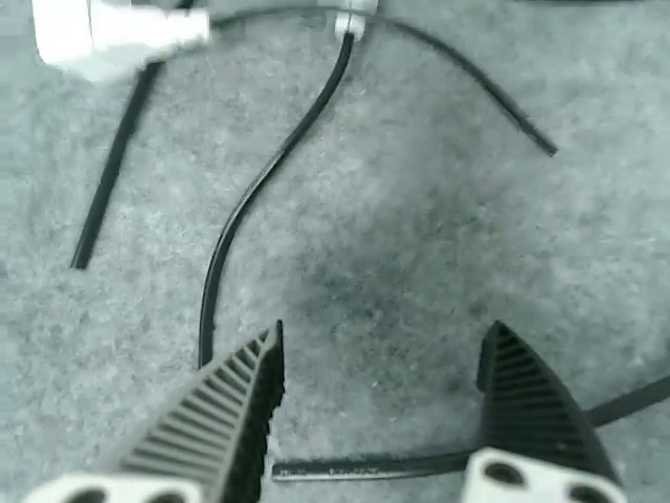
Which is the closer of the two, the spot at column 52, row 359 or the spot at column 633, row 377? The spot at column 633, row 377
What's the range from the camera to the spot at column 387, row 157? Use mm. 167 mm
What's the depth to the spot at column 378, row 206? Use mm. 165 mm
Is the spot at column 343, row 400 out past 380 mm from the camera? Yes or no? No
Looking at this photo, what's the depth of the spot at column 562, row 129? Use mm. 162 mm
Between the spot at column 562, row 129 and the spot at column 343, row 400, what's the distance? Use mm. 118 mm
How far does the spot at column 663, row 226 lie from the point of view of this shot? Use mm. 152 mm
